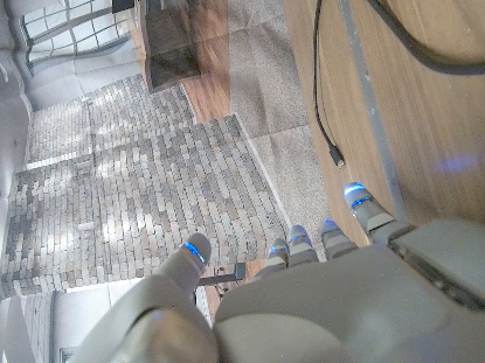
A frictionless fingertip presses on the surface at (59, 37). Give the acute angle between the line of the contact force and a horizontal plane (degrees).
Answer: 1 degree
